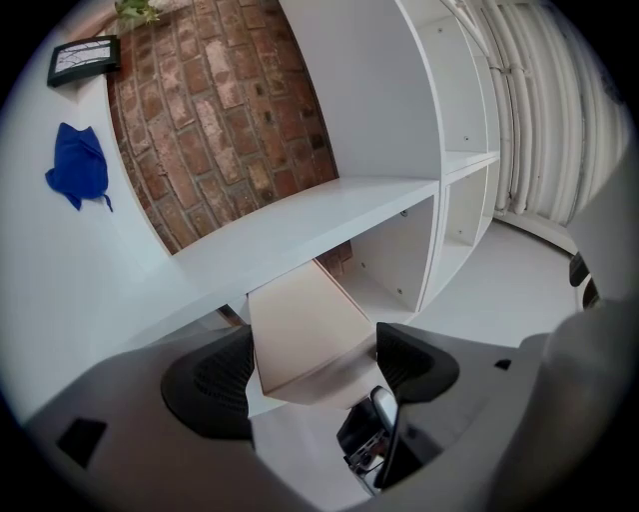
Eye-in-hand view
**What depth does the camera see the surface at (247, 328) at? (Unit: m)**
0.073 m

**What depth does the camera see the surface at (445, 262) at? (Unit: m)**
0.340 m

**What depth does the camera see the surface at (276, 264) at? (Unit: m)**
0.105 m

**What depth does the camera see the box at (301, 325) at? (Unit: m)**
0.070 m

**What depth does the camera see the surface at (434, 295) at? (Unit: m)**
0.297 m

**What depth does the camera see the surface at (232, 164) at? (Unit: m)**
0.277 m

